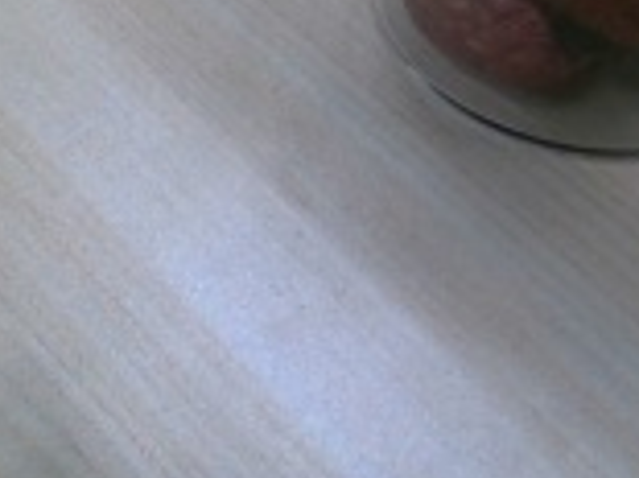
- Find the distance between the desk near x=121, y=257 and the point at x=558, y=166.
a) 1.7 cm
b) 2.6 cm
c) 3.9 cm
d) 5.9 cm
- d) 5.9 cm
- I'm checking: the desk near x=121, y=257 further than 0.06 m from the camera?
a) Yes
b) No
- a) Yes
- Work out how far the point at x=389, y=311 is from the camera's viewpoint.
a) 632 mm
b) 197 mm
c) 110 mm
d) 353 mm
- c) 110 mm
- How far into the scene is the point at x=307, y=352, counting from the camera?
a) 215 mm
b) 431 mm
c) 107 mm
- c) 107 mm
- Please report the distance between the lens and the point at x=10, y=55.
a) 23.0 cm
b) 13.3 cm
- b) 13.3 cm
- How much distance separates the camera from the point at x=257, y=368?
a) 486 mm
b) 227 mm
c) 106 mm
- c) 106 mm
